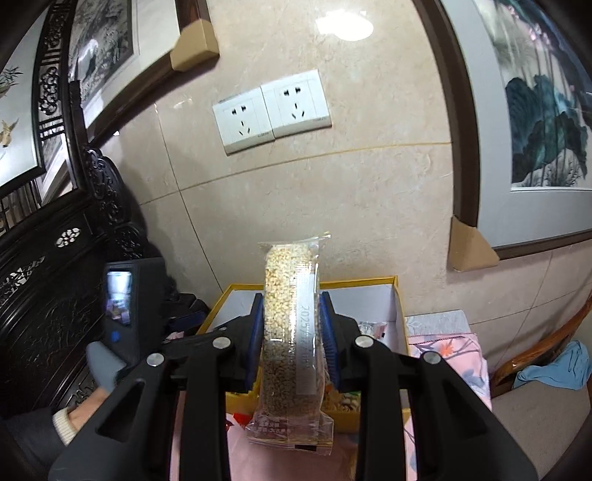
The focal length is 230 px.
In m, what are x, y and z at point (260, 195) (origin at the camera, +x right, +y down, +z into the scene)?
(-0.054, -0.077, 0.362)

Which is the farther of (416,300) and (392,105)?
(416,300)

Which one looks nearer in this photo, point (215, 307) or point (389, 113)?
point (389, 113)

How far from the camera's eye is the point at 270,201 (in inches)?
14.30

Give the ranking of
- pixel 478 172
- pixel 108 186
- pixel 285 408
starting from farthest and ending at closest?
pixel 108 186 > pixel 478 172 > pixel 285 408

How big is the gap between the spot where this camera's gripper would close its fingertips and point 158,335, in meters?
0.112

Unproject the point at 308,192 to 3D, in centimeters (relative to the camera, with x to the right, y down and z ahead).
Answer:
(2.2, -7.6, 34.1)

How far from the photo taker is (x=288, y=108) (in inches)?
11.02

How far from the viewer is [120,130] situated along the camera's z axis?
35.5 cm

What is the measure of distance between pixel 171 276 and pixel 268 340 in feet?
1.749

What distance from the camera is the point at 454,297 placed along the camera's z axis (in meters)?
0.368

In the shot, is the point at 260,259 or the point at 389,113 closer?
the point at 389,113

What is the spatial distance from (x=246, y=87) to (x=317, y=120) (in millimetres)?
119

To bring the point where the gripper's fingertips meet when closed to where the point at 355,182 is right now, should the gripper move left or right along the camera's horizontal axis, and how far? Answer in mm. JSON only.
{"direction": "right", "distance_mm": 89}

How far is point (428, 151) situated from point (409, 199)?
8.0 centimetres

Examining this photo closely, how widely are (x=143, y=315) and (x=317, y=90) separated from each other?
0.322 metres

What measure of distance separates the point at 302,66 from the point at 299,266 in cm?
29.0

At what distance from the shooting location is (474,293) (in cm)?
35.0

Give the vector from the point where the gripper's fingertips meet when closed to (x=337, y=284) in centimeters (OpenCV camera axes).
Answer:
(7.4, 3.5, 25.0)

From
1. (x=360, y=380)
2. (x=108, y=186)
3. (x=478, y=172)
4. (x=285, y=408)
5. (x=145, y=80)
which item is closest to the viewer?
(x=360, y=380)

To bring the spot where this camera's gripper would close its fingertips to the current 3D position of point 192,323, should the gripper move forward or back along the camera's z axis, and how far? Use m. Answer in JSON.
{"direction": "forward", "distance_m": 0.135}

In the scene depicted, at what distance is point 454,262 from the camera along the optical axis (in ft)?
0.994

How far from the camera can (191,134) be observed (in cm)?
33.2

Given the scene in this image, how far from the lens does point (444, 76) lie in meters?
0.194

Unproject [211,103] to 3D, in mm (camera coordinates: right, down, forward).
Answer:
(-132, -224, 299)

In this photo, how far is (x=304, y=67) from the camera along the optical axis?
248mm
